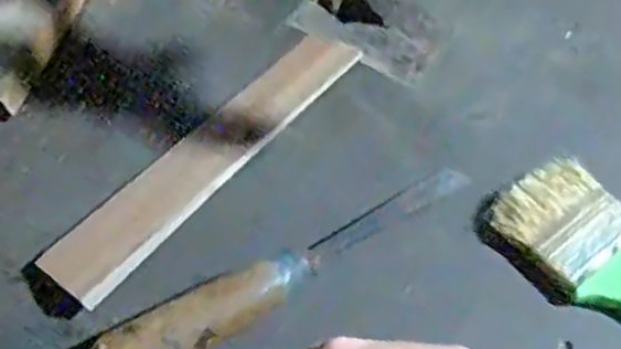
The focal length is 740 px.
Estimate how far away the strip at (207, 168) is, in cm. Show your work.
Opposite edges: (53, 298), (355, 47)
True size: about 23.1 cm
Apparent size = sqrt((355 - 53)^2 + (298 - 47)^2) = 393 px
Distance = focal length * true size / apparent size = 740 * 23.1 / 393 = 43.5 cm
